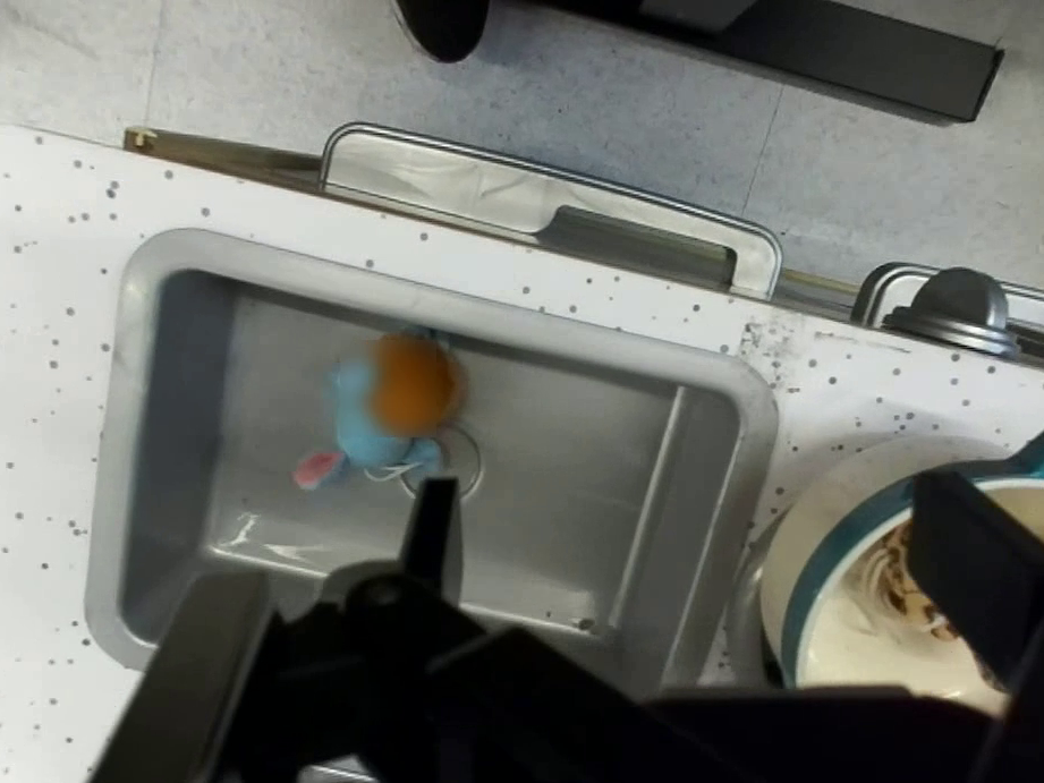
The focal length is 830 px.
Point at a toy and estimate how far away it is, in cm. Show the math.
Position in the image: (396, 389)
Edge pixels: (331, 397), (432, 435)
Apparent size = √((432 - 331)² + (435 - 397)²) = 108 px
Physical size ≈ 5.0 cm
Depth = focal length · physical size / apparent size = 830 · 5.0 / 108 = 38.4 cm
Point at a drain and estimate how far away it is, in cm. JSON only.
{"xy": [461, 451], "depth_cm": 39.4}
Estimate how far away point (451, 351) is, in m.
0.381
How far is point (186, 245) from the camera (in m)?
0.302
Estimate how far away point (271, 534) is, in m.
0.407
